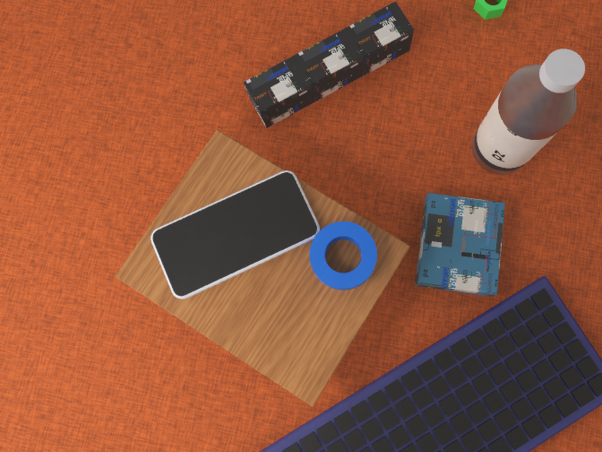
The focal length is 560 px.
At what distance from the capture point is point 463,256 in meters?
0.546

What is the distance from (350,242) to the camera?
50.2 cm

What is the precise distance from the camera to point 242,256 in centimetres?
49.9

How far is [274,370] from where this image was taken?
0.486 meters

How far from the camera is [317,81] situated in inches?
22.61

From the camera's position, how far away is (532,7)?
620 millimetres

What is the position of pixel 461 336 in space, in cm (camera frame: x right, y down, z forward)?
(15.8, 10.9, 54.4)

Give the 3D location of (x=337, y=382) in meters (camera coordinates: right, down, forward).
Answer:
(0.036, 0.156, 0.560)

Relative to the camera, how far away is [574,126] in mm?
590

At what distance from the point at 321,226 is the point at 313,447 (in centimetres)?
21.1

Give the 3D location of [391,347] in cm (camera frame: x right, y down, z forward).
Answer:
(9.2, 12.2, 56.2)

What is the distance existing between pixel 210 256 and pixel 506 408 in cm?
31.4

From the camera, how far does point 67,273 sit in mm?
605

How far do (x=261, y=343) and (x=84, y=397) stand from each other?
213 millimetres

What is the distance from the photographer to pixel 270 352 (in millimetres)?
489

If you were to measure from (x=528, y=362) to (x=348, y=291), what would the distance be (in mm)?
199

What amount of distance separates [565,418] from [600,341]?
0.086 metres

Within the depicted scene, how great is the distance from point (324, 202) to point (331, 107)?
0.499 feet
